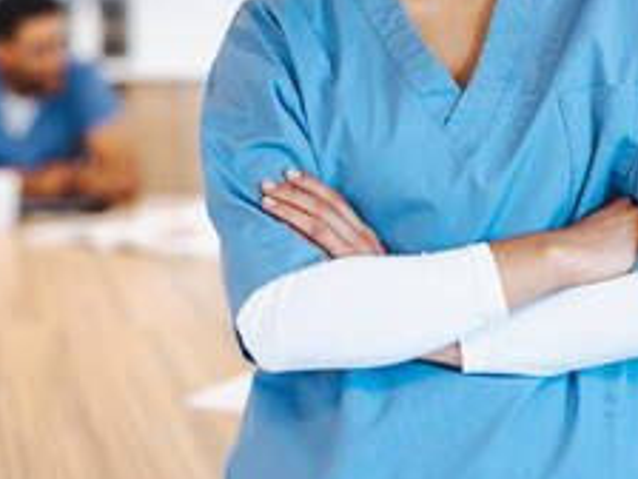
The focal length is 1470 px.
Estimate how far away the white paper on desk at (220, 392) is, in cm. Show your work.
Edge pixels: (187, 404), (252, 380)
Physical span ~ 9.7 cm
Apparent span = sqrt((252 - 187)**2 + (404 - 380)**2) = 69 px
Distance from the camera = focal length * physical span / apparent span = 1470 * 9.7 / 69 = 206.7 cm
